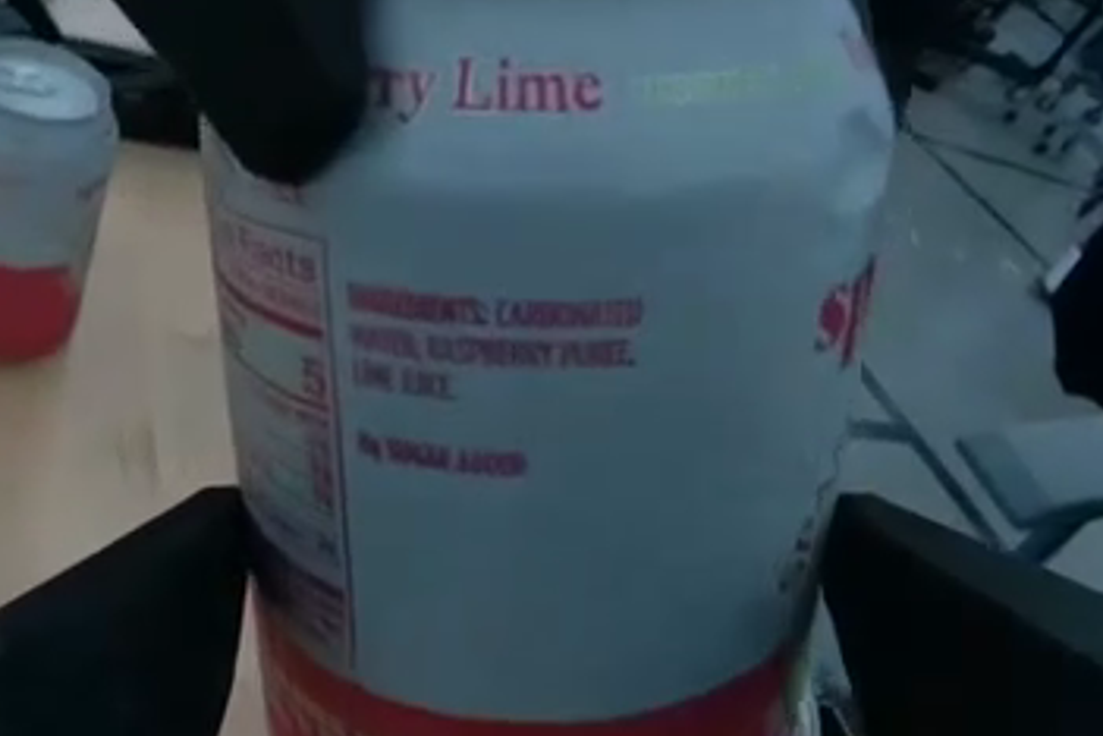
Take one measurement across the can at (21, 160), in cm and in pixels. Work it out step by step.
True span ≈ 13.2 cm
Endpoints: (0, 361), (34, 42)
Span in the image = √((34 - 0)² + (361 - 42)²) = 321 px
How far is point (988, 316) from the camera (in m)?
3.511
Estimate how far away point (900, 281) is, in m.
3.427
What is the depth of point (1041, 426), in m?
0.881
